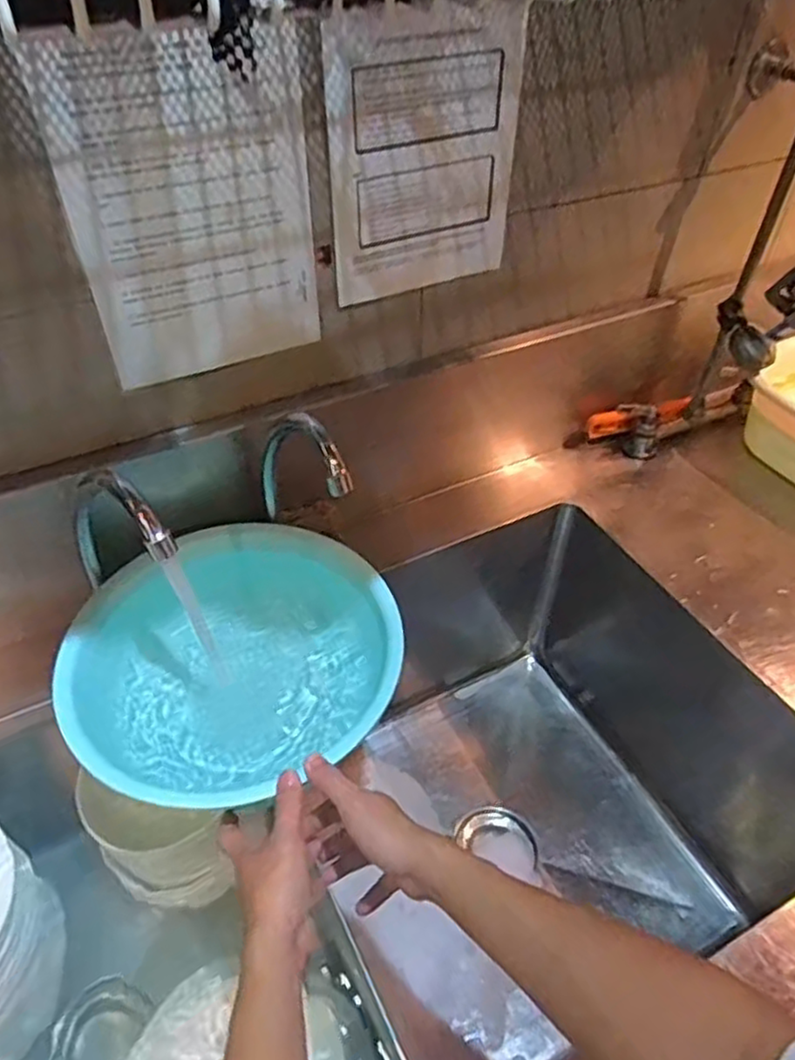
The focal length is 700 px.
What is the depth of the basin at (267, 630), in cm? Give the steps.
Endpoints: (54, 666), (403, 666)
Physical size ≈ 35.6 cm
Size in pixels = 403 - 54 = 349 px
Depth = focal length * physical size / size in pixels = 700 * 35.6 / 349 = 71.4 cm
